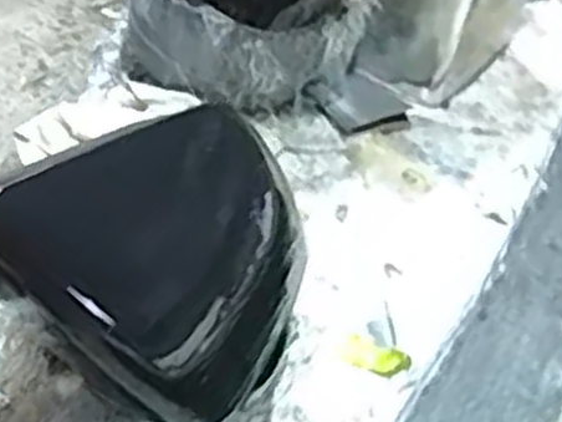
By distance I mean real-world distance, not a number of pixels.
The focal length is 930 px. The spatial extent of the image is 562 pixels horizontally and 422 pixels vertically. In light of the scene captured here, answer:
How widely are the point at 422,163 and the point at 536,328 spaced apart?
0.284 meters

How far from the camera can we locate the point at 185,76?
2.519 feet

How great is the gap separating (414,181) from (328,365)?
0.208 m

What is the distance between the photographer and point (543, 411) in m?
0.501

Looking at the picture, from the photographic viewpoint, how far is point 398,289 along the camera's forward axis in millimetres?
689

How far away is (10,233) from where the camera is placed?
1.332ft

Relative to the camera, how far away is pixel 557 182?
2.109ft

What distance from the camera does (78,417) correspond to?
0.497 m

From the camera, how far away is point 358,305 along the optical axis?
67.6 cm

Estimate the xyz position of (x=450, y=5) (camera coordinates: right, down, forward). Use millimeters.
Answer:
(148, -182, 876)

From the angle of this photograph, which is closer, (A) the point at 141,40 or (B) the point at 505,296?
(B) the point at 505,296

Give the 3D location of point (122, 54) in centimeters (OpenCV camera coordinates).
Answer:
(-14.6, -14.4, 85.7)

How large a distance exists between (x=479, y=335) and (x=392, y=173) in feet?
0.895

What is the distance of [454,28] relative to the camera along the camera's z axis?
0.877 metres

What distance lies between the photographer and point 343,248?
2.358 ft

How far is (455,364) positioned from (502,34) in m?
0.534

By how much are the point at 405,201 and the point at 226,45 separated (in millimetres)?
190

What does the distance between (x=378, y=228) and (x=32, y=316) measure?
1.147 ft

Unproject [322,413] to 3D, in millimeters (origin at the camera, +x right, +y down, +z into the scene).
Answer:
(27, 131, 608)
